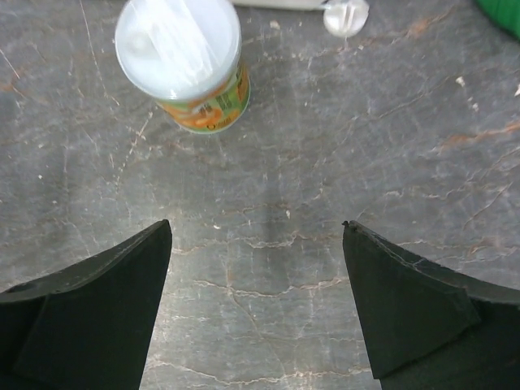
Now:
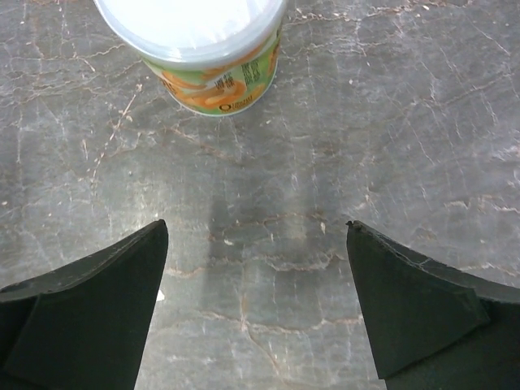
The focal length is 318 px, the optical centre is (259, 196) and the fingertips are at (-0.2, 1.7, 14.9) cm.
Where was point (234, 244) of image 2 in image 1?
[221, 228]
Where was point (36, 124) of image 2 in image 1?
[78, 144]
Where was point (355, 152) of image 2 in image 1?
[311, 156]
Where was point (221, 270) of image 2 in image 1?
[211, 249]
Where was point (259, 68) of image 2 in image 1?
[230, 98]
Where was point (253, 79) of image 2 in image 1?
[226, 106]
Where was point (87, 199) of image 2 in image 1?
[113, 197]
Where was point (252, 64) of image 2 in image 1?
[223, 96]
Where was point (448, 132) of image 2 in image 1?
[383, 139]
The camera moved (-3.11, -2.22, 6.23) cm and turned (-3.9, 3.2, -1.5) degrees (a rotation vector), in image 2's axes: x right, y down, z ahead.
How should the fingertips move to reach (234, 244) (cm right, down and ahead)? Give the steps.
Same point in image 1: (221, 228)
Lens distortion: small
Corrected for the turn = (221, 228) rotated by (3.9, -3.2, 1.5) degrees = (203, 205)
Disparity in y = 205 - 244 = -39 px
Pixels from centre = 205 - 196 = 9 px
Depth = (focal length * move down - pixels from centre * move ahead) / disparity = (318 * (-2.22) - 9 * 6.23) / (-39) = (-705.96 - 56.07) / (-39) = -762.03 / (-39) = 19.5 cm
Right of the camera = (x - centre x) * depth / focal length = (234 - 259) * 19.5 / 318 = -1.5 cm
Down from the camera = (y - centre y) * depth / focal length = (244 - 196) * 19.5 / 318 = 2.9 cm
Offset = (right, down, depth) - fingertips = (-1.5, 2.9, 19.5) - (-0.2, 1.7, 14.9) = (-1.3, 1.2, 4.6) cm
Between the fingers? no
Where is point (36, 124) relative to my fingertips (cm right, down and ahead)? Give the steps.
Same point in image 1: (78, 144)
Lens distortion: small, but the point shifts too little to triangulate reliably
Depth ~ 19.6 cm
Right of the camera ~ -13.9 cm
Down from the camera ~ -4.5 cm
Offset = (right, down, depth) - fingertips = (-13.9, -4.5, 19.6) - (-0.2, 1.7, 14.9) = (-13.7, -6.2, 4.7) cm
Between the fingers? no
